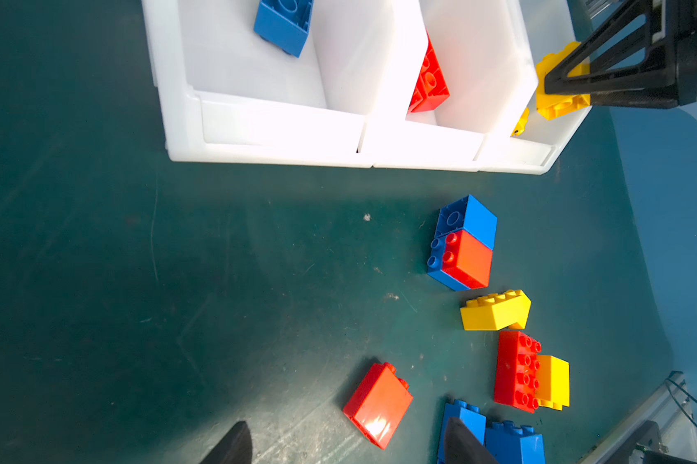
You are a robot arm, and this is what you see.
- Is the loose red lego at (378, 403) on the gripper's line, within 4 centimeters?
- No
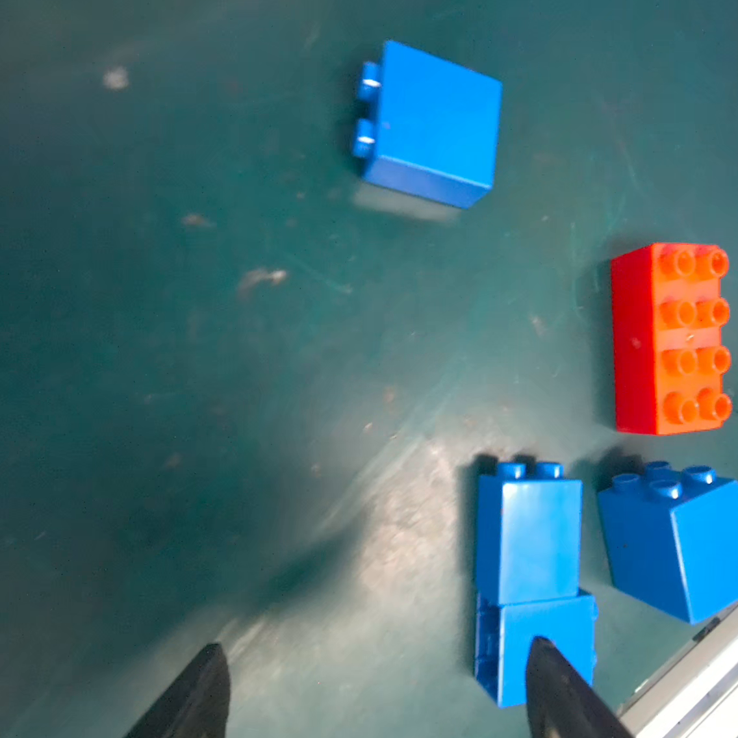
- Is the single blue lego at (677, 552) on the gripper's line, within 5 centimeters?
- No
